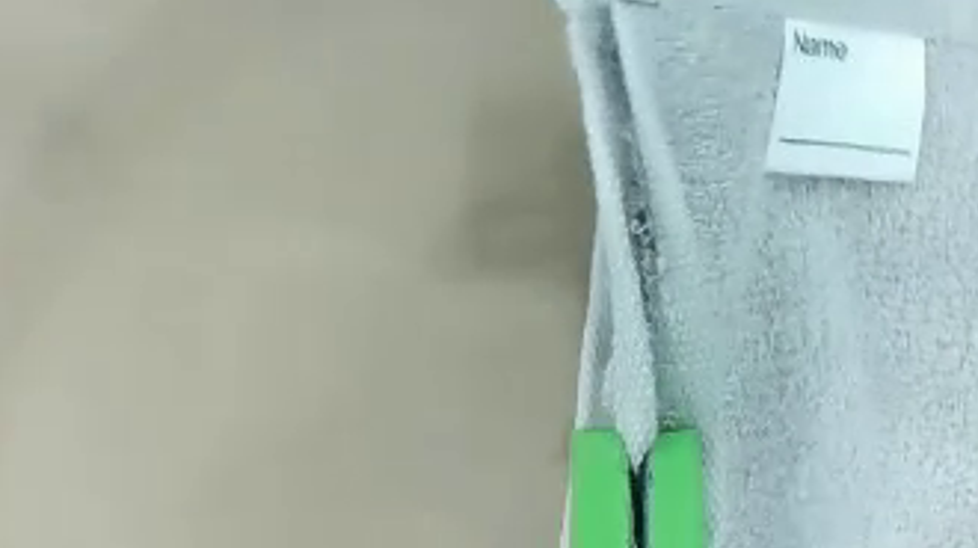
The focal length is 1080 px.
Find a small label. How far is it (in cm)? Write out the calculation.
Location: (849, 102)
Opposite edges: (840, 178), (858, 31)
Span in the image = √((858 − 840)² + (178 − 31)²) = 148 px
Real span ≈ 2.4 cm
Distance = focal length × real span ÷ span in the image = 1080 × 2.4 ÷ 148 = 17.5 cm
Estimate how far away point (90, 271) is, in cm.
21.4
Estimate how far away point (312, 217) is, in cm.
21.0
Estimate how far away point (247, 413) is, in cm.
21.6
